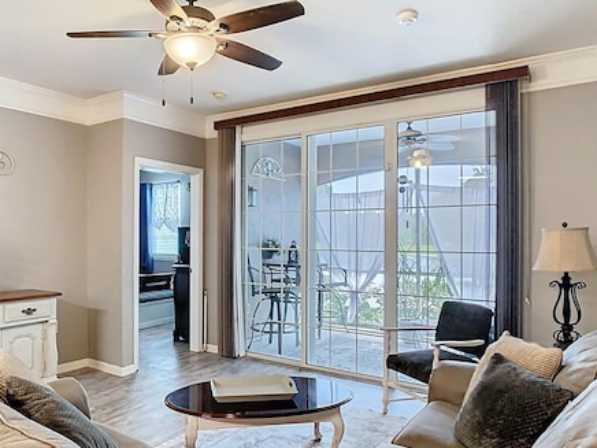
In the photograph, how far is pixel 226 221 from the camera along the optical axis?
5404 millimetres

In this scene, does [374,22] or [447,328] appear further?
[447,328]

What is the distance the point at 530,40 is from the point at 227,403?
3203mm

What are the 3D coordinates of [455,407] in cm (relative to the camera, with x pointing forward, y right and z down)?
(255, 80, 94)

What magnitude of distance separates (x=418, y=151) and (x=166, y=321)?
4954mm

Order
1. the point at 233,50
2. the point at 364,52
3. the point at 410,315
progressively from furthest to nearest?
the point at 410,315
the point at 364,52
the point at 233,50

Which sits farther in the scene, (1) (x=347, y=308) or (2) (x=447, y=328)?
(1) (x=347, y=308)

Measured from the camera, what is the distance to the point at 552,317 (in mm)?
3915

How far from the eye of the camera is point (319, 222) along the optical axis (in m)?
5.01

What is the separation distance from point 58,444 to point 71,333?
4.12 meters

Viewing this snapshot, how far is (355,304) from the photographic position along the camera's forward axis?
4773mm

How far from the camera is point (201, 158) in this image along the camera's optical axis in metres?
5.65

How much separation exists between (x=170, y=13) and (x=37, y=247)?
9.87ft

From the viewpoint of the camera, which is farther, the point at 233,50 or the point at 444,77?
the point at 444,77

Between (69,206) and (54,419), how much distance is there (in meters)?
3.73

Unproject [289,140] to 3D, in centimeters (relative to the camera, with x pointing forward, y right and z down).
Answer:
(519, -11, -88)

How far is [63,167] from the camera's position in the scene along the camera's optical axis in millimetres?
4670

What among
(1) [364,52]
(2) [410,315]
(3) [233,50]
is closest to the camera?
(3) [233,50]

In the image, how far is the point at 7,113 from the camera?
13.8 ft

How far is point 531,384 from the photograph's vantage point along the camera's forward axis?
199 cm

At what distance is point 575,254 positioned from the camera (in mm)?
3194

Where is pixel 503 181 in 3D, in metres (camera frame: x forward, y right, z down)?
(3.99, 1.59, -0.33)

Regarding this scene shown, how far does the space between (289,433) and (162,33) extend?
104 inches
